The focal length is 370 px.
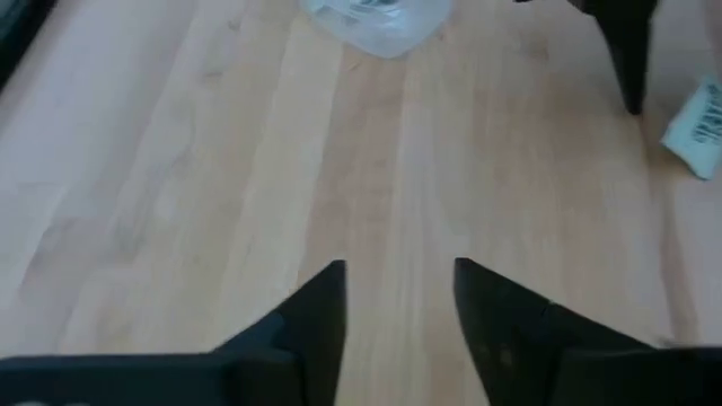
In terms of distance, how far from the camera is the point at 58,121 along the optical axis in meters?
0.287

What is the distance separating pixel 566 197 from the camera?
199 mm

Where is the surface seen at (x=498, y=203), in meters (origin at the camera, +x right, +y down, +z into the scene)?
(0.075, -0.002, 0.204)

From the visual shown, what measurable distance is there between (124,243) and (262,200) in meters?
0.094

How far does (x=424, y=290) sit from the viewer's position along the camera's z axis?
0.629 feet

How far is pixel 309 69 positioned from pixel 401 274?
0.539 feet

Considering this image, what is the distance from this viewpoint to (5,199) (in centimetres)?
26.3

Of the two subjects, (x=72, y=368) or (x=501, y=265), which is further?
(x=501, y=265)

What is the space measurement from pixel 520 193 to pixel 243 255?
0.164 metres

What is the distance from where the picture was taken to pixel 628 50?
184 millimetres

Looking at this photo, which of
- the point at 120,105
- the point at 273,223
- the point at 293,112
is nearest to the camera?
the point at 273,223

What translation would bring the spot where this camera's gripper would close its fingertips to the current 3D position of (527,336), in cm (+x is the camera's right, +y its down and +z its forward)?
(2.0, 0.5, -4.3)

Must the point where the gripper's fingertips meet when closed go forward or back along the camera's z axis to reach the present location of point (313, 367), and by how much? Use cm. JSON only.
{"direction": "back", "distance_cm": 4.5}

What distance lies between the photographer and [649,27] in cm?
17.6

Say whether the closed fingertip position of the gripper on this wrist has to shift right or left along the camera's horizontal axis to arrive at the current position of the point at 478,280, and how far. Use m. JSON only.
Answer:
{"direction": "right", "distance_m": 0.018}

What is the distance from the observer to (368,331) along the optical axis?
0.617ft

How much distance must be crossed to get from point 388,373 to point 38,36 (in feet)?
1.384

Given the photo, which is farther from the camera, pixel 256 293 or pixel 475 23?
pixel 475 23

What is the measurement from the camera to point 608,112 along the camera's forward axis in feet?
0.705

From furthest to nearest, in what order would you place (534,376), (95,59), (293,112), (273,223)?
(95,59) → (293,112) → (273,223) → (534,376)

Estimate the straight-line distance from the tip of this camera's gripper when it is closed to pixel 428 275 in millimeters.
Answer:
90

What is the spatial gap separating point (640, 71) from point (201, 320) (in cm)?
27.4

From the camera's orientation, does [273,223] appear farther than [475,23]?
No

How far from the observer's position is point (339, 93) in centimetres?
25.3

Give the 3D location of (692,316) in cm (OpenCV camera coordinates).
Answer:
(15.2, 5.1, 16.8)

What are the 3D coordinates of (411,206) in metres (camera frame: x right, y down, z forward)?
(0.027, 0.000, 0.212)

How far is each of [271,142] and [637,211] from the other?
0.218 meters
